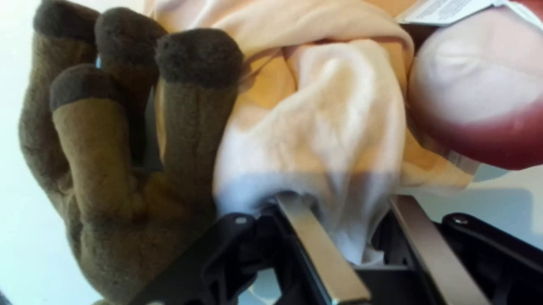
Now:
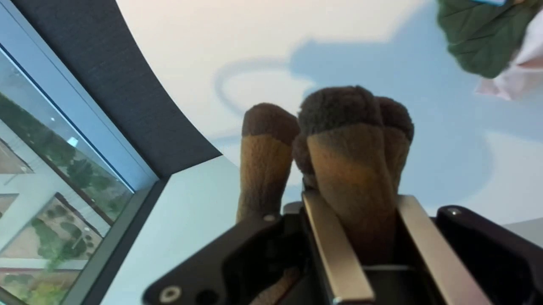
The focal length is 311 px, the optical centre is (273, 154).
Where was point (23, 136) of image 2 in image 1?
out of view
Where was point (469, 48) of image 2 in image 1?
out of view
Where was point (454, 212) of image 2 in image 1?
on the gripper
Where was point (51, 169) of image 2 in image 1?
out of view
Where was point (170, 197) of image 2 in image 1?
out of view
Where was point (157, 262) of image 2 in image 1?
out of view
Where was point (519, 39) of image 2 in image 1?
out of view
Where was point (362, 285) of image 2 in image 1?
on the gripper
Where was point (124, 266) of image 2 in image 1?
out of view
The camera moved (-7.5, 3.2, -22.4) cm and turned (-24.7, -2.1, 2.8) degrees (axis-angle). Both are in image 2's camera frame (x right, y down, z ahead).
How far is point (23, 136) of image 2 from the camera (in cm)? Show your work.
In image 1: out of view, so can't triangulate
Depth: about 167.6 cm
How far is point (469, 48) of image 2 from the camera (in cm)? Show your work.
In image 1: out of view, so can't triangulate
Depth: about 34.3 cm
